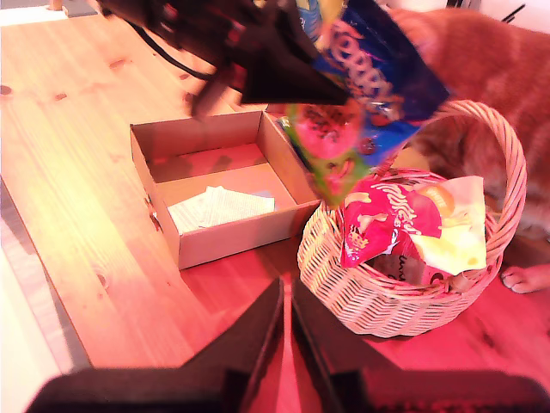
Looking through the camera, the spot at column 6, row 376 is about 35.7 centimeters away.
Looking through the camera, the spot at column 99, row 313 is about 41.3 centimeters away.
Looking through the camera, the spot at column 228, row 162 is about 60.0 centimeters away.
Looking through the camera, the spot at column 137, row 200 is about 51.7 centimeters away.
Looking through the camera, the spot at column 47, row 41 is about 69.8 centimeters away.
